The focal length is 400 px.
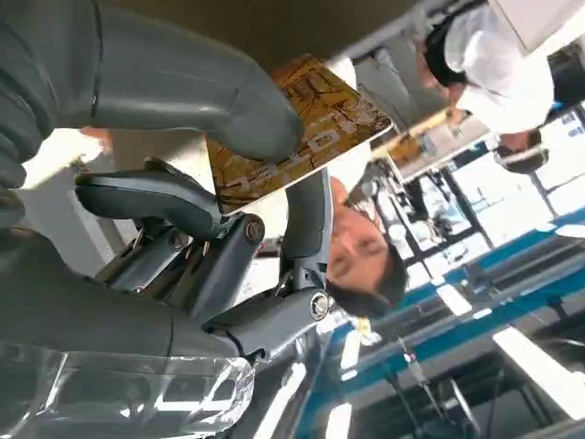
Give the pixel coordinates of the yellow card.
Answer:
[325, 126]

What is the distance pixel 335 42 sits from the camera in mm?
260

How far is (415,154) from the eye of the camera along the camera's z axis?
2974 millimetres

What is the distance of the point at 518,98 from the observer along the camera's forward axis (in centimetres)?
184.3

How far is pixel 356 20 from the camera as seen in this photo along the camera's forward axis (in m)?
0.261

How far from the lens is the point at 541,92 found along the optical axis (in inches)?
72.11

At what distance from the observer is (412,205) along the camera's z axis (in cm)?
436.8

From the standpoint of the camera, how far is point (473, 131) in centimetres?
283.6

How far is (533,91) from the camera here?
1828 millimetres
